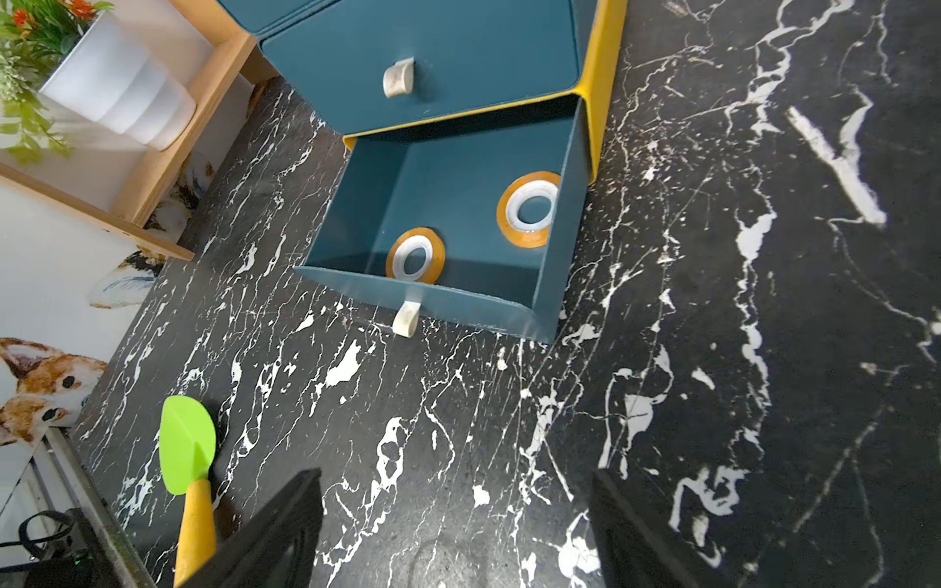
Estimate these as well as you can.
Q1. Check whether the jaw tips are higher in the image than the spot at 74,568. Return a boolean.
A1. True

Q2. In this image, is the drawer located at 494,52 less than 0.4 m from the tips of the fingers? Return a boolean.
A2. True

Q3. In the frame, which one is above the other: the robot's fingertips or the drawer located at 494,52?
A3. The drawer located at 494,52

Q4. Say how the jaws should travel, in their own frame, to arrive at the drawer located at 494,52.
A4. Right 0.017 m, up 0.117 m, forward 0.136 m

